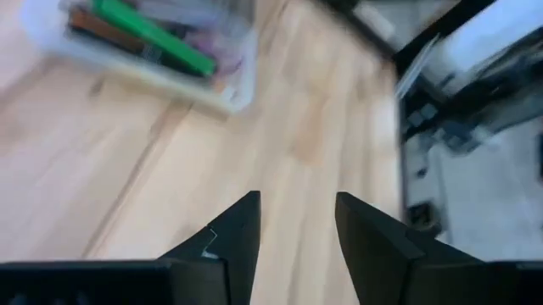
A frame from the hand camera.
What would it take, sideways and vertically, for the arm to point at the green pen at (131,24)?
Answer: The offset is 15.3 centimeters left and 8.6 centimeters up.
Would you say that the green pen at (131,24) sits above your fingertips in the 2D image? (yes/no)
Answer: Yes.
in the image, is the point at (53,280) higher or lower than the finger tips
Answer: In the image, the point at (53,280) appears lower than the finger tips.
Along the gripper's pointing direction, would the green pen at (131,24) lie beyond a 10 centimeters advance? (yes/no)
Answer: yes
